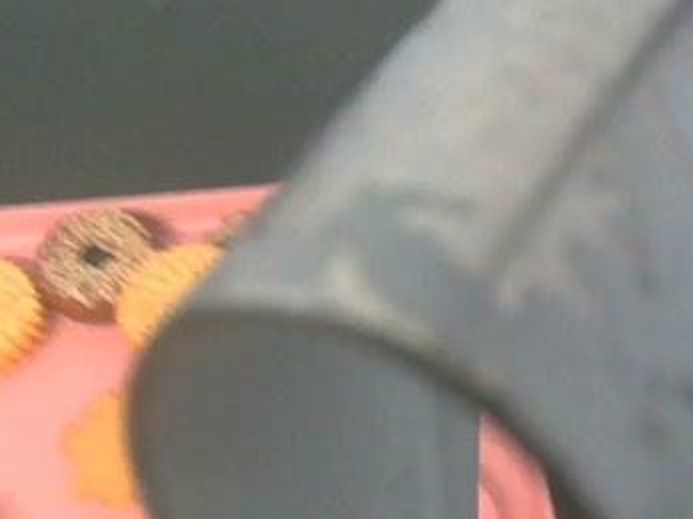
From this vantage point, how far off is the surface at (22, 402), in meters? 0.307 m
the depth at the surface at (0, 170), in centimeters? 37.7 cm
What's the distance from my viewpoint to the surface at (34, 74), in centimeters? 41.0 cm
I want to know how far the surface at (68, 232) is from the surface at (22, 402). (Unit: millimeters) 63 mm
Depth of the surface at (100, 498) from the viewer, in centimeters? 27.5 cm
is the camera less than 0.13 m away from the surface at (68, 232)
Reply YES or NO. NO
